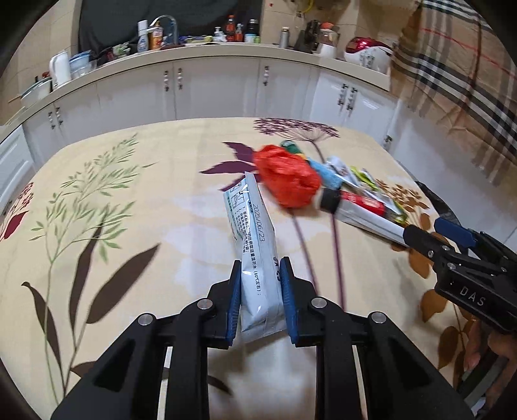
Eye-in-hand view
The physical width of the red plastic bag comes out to four centimetres.
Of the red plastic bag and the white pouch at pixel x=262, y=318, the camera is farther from the red plastic bag.
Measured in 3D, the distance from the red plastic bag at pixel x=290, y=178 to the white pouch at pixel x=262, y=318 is twelve centimetres.
